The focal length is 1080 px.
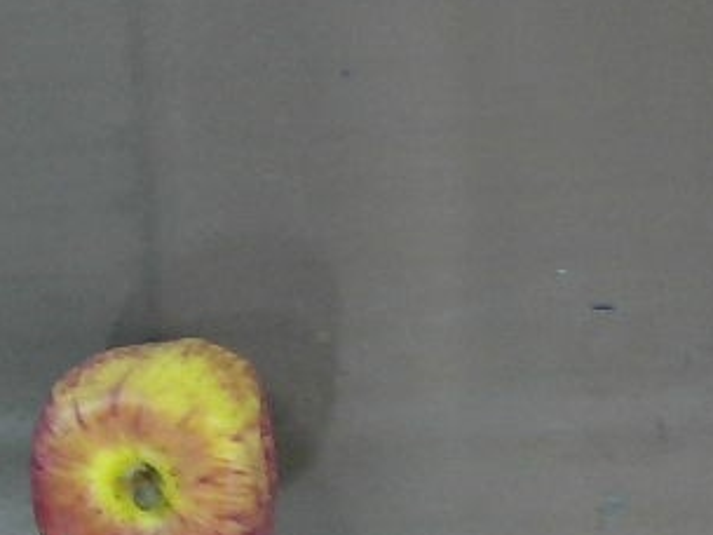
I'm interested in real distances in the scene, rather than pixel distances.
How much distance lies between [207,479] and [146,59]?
0.131 m

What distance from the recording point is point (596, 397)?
0.328 m

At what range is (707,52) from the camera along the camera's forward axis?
32.6 centimetres

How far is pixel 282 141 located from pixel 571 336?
10.3 cm

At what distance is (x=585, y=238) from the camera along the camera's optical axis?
0.326m

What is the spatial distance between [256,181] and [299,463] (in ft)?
0.281

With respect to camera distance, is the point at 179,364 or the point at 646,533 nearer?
the point at 179,364

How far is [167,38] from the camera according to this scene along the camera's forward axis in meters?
0.322

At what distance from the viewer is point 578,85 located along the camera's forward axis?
0.325m

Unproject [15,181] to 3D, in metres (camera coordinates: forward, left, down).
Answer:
(0.321, 0.103, -0.026)

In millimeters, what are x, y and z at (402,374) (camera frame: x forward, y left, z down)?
(326, -14, 32)

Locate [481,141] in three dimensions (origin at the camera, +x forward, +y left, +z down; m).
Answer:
(0.325, -0.037, -0.037)

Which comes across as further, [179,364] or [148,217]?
[148,217]

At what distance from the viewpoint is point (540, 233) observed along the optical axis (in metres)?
0.326

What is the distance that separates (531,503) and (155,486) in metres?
0.122

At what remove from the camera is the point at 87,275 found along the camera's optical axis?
322 millimetres

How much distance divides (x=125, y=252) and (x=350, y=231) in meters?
0.068

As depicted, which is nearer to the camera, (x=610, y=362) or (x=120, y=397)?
(x=120, y=397)

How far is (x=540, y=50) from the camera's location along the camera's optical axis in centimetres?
32.5

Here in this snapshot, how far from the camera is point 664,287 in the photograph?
1.074 feet

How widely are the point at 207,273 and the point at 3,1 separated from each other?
102 millimetres
